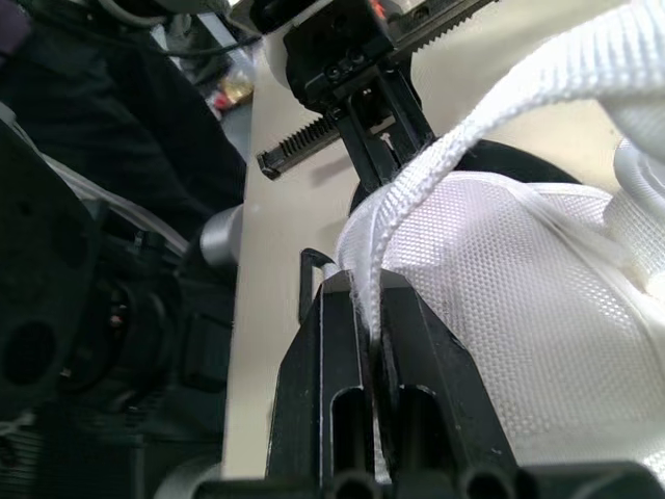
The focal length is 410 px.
Pixel (400, 386) sits 6.1 centimetres from the camera.
The camera is separated from pixel (583, 233) by 11.1 centimetres.
From pixel (348, 31) to pixel (583, 233) it is 10.0 centimetres.
The distance from pixel (19, 449) to pixel (513, 349) is 29.0 centimetres.
The straight-line distance between pixel (400, 93) and pixel (282, 238) is 11.2 centimetres.
The distance between the lens and pixel (513, 349) is 10.0 centimetres.
